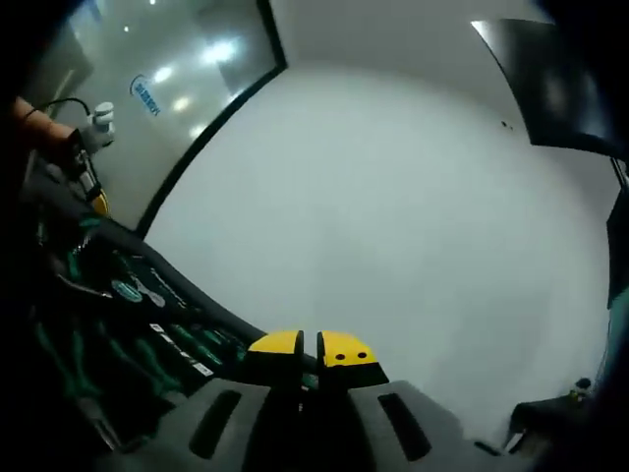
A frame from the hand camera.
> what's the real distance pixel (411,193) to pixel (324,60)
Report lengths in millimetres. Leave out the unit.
1328
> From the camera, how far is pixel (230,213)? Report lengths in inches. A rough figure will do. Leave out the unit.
30
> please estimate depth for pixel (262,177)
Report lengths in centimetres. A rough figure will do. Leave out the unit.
81
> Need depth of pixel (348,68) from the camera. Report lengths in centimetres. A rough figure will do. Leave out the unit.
109
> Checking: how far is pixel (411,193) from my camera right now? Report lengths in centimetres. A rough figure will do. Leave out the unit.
68
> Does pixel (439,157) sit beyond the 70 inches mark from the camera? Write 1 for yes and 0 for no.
0
